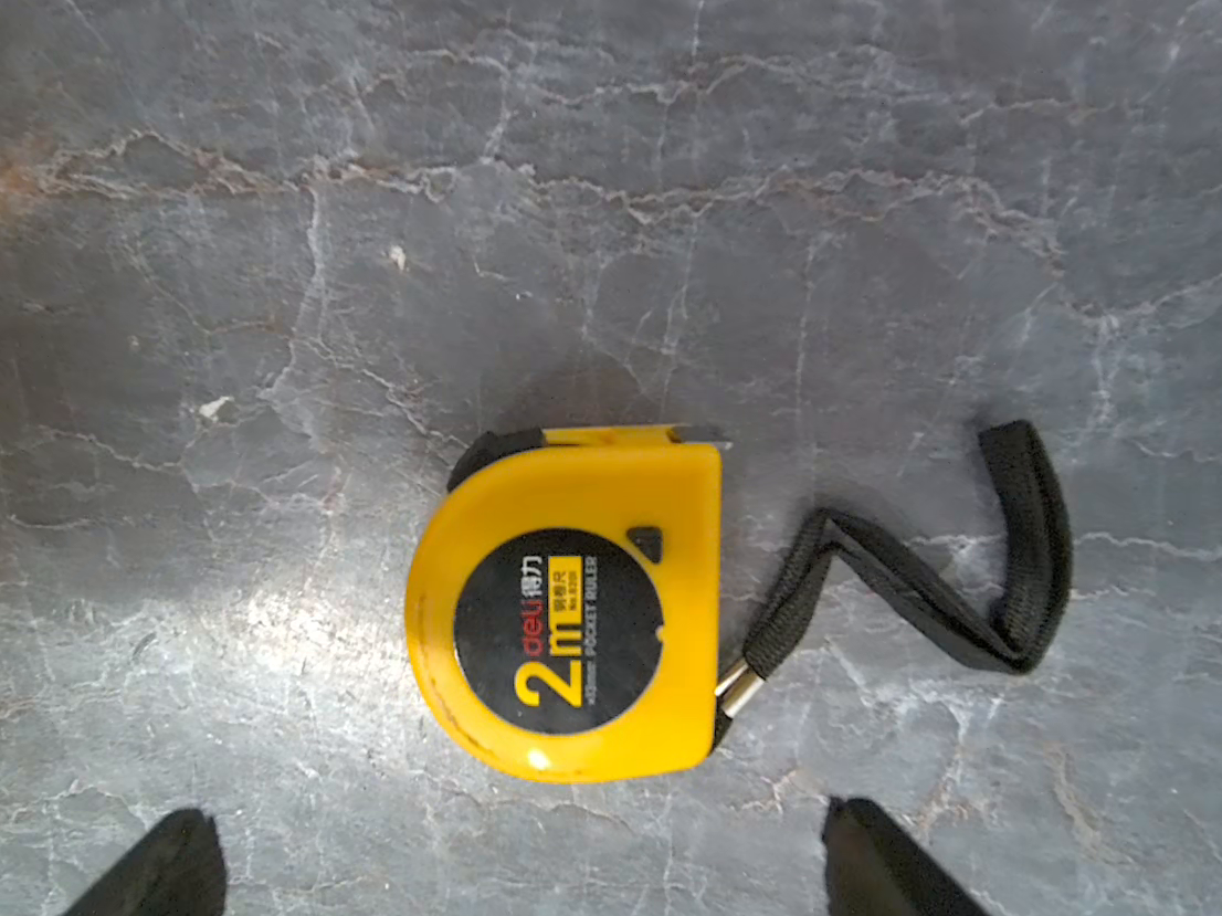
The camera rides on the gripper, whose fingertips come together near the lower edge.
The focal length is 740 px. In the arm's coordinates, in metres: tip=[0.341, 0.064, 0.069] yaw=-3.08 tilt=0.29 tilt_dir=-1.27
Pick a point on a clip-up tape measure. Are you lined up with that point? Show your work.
Clip-up tape measure: at (564, 588)
Spot straight below the gripper: (534, 719)
Error right in the picture: about 0.004 m
Error up in the picture: about 0.023 m
Picture right, in the arm's axes = (cos(yaw), sin(yaw)) = (cos(-3.08), sin(-3.08)) = (-0.998, -0.062)
Picture up, in the arm's axes = (-sin(yaw), cos(yaw)) = (0.062, -0.998)
Move = error right * picture right + error up * picture up = 0.004 * (-0.998, -0.062) + 0.023 * (0.062, -0.998) = (-0.003, -0.023) m
Goal = tip + move = (0.341, 0.064) + (-0.003, -0.023) = (0.338, 0.041) m
Distance to move = sqrt((-0.003)^2 + (-0.023)^2) = 0.023 m
Lined up (within 0.02 m)? 0.023 >= 0.02, so no
